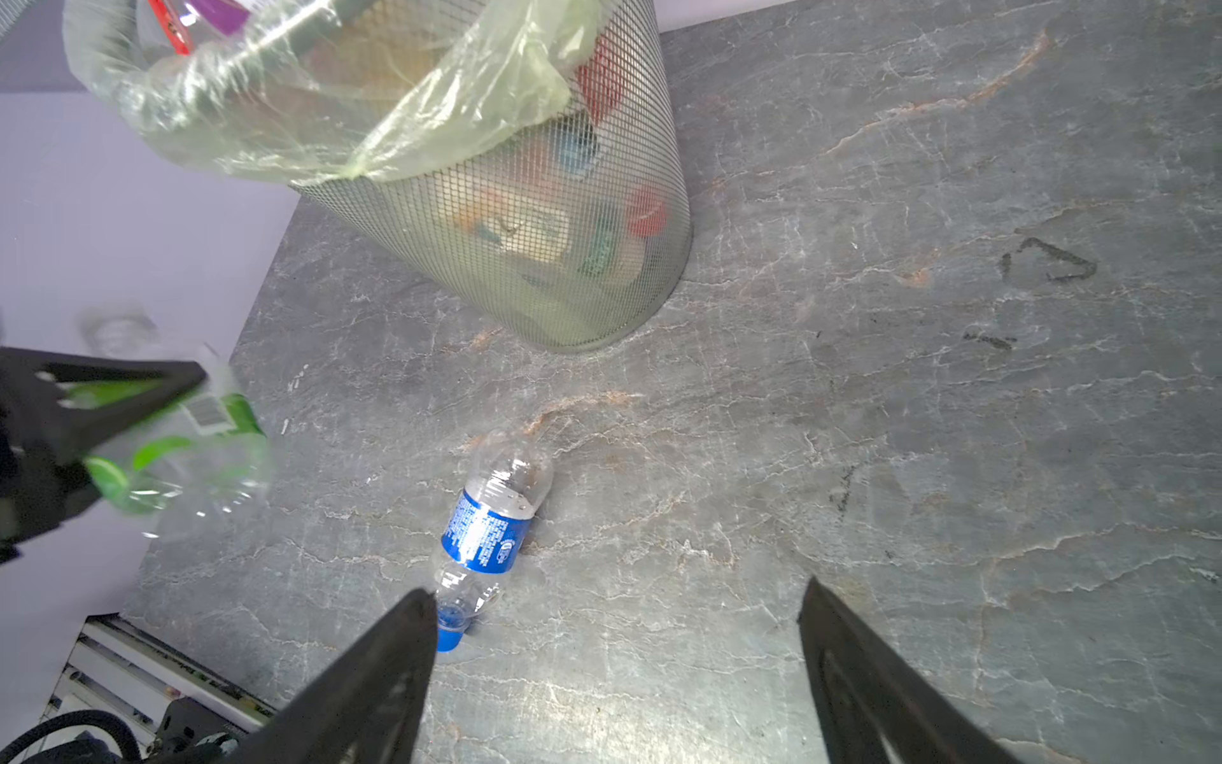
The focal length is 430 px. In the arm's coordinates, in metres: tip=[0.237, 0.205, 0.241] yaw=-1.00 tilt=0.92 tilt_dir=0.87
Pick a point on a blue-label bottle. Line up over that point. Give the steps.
Blue-label bottle: pixel (485, 529)
Spot straight below the gripper: (734, 575)
Gap right in the image ≈ -0.163 m
Gap up in the image ≈ 0.029 m
Image right, in the arm's axes = (cos(yaw), sin(yaw)) = (cos(-1.00), sin(-1.00)) = (0.540, -0.841)
Image up, in the arm's axes = (-sin(yaw), cos(yaw)) = (0.841, 0.540)
Move = gap right · image right + gap up · image up = -0.163 · (0.540, -0.841) + 0.029 · (0.841, 0.540) = (-0.064, 0.153) m
Target = tip + move = (0.237, 0.205) + (-0.064, 0.153) = (0.173, 0.358) m
Distance to move = √((-0.064)² + 0.153²) = 0.166 m
Lined up to begin with (within 0.02 m)? 0.166 ≥ 0.02, so no
